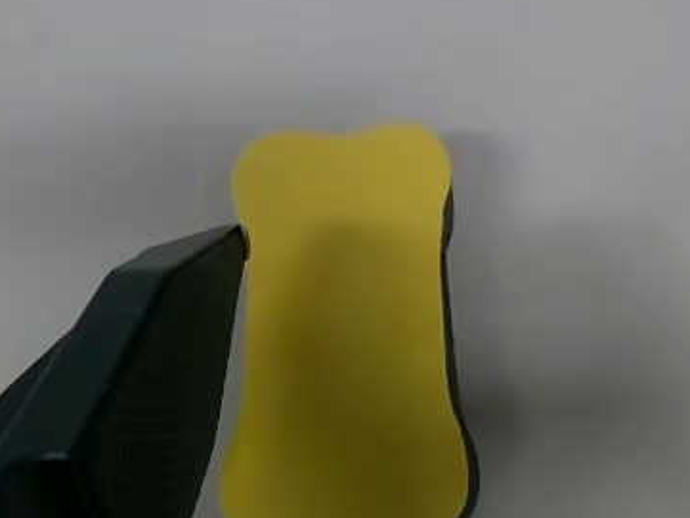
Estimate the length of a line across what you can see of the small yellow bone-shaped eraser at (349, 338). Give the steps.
Actual span ≈ 3.0 cm
Opposite edges: (245, 346), (449, 332)
Span in the image = √((449 − 245)² + (346 − 332)²) = 204 px
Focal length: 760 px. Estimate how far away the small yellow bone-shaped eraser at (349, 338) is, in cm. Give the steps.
Distance = focal length × actual span / span in the image = 760 × 3.0 / 204 = 11.2 cm
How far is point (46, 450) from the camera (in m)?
0.06
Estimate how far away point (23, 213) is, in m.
0.14
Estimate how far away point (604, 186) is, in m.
0.14
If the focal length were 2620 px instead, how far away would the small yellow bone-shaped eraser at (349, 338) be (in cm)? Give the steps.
Distance = focal length × actual span / span in the image = 2620 × 3.0 / 204 = 38.5 cm
